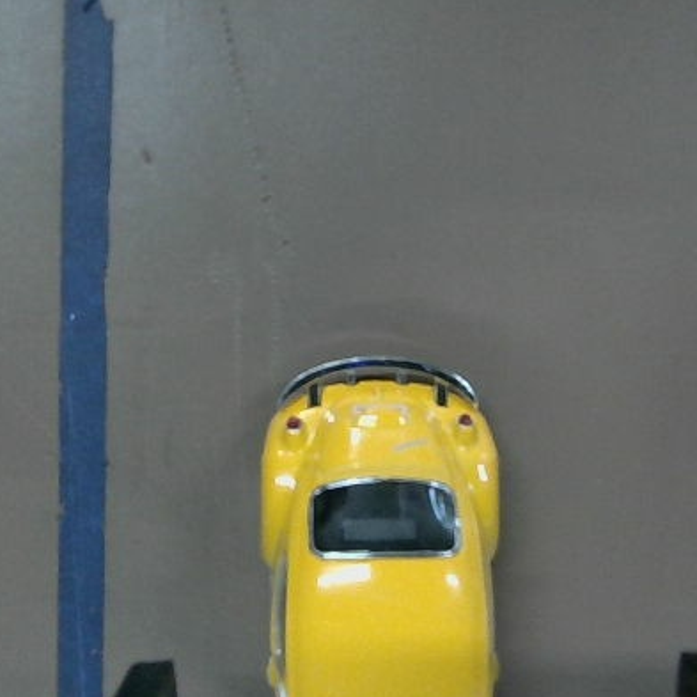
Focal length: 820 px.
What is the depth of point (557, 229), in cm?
17.7
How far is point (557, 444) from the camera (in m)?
0.181
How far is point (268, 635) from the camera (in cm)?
18.4
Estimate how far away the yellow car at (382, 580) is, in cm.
15.6
